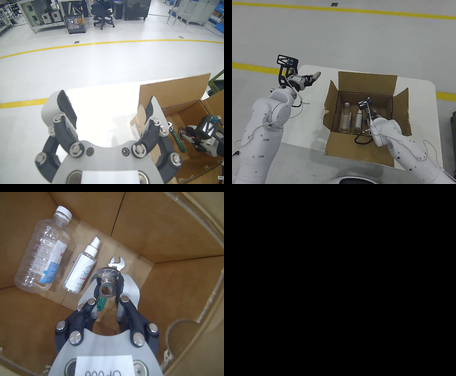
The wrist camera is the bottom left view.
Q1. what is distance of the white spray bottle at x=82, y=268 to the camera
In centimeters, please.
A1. Close to 18 cm.

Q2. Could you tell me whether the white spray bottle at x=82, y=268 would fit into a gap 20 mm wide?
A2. No.

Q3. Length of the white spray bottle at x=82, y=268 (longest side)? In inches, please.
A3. Roughly 5 in.

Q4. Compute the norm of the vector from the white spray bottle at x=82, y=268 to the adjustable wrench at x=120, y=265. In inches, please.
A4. ~4 in

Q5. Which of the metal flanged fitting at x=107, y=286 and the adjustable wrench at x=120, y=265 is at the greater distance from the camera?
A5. I'd go with the adjustable wrench.

